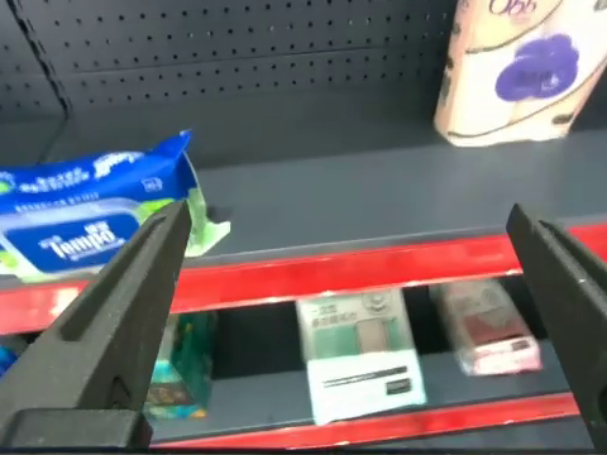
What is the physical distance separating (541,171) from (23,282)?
51.5 centimetres

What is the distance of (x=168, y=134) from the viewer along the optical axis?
535mm

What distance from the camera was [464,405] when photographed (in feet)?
2.17

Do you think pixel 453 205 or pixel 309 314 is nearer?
pixel 453 205

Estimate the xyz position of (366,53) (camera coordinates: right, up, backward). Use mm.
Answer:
(85, 237, -565)

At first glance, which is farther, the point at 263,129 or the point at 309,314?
the point at 309,314

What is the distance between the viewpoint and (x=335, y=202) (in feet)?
1.36

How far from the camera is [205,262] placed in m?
0.37

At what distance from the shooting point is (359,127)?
1.678 feet

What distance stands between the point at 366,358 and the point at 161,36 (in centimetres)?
55.6

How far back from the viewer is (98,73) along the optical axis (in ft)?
1.87

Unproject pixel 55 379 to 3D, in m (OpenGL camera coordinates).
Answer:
(-0.044, -0.027, -0.074)

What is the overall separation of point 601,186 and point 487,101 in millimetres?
140

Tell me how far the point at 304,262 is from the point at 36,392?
0.30 m

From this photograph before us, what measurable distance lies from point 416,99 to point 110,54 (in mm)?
406

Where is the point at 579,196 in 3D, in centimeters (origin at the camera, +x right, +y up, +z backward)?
(26.7, 3.0, -39.0)

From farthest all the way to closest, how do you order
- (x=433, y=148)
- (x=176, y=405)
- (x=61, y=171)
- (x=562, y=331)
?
(x=176, y=405) → (x=433, y=148) → (x=61, y=171) → (x=562, y=331)

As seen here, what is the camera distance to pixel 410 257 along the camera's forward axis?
0.37 m

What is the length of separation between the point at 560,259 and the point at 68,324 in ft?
0.37

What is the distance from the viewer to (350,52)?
0.56 metres

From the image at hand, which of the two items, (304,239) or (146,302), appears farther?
(304,239)

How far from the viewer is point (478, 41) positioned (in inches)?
14.93

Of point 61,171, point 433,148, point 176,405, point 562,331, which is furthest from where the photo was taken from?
point 176,405
